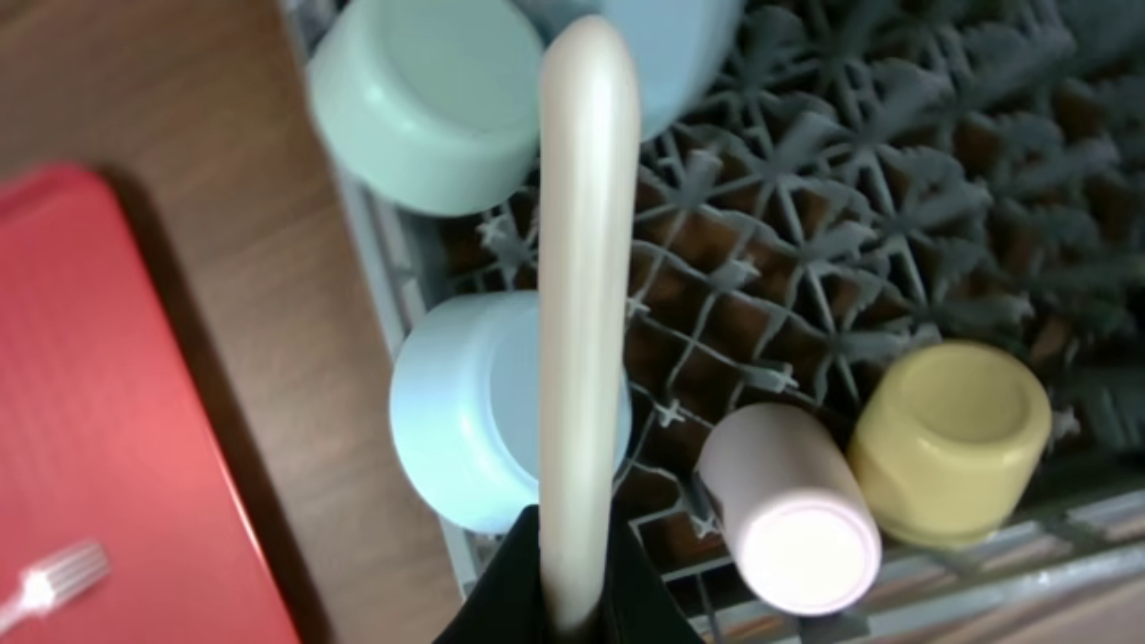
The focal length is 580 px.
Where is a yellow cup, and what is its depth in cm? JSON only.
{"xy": [952, 432], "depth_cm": 22.5}
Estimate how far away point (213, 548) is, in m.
0.378
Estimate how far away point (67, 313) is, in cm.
39.4
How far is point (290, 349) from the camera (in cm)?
37.9
